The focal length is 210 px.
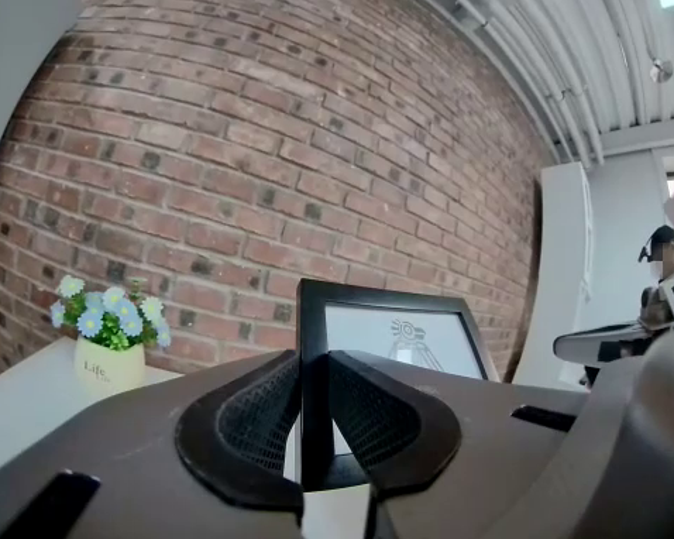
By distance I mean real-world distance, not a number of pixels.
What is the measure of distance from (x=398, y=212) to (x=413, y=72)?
1.719ft

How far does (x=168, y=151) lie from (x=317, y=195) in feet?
1.085

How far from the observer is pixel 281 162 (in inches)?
16.05

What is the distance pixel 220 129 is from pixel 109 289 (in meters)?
0.365

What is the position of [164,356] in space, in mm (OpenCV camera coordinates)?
(-348, 191, 346)

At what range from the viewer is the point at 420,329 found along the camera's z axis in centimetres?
14.7

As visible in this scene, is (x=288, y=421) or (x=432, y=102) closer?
(x=288, y=421)

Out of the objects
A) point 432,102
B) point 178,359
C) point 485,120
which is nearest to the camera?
point 178,359

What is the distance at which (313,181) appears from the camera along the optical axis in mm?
445

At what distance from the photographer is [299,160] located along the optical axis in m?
0.425

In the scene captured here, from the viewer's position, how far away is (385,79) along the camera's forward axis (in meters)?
0.501

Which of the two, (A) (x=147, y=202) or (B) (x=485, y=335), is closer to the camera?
(A) (x=147, y=202)

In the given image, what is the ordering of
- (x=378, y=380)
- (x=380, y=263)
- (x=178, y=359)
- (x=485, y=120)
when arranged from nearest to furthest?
(x=378, y=380) < (x=178, y=359) < (x=380, y=263) < (x=485, y=120)

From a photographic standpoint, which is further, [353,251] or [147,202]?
[353,251]

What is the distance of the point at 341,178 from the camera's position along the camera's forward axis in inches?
18.68

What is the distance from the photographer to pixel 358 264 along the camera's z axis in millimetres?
520

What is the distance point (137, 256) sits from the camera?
0.305m

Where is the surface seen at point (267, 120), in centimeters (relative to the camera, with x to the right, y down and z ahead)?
(-14.5, -32.3, 38.1)

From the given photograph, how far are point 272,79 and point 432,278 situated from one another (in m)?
0.693

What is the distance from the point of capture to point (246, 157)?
14.74 inches

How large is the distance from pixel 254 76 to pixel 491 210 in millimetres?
948

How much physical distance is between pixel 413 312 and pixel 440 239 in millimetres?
574

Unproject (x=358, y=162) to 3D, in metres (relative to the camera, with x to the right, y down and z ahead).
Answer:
(0.059, -0.261, 0.490)
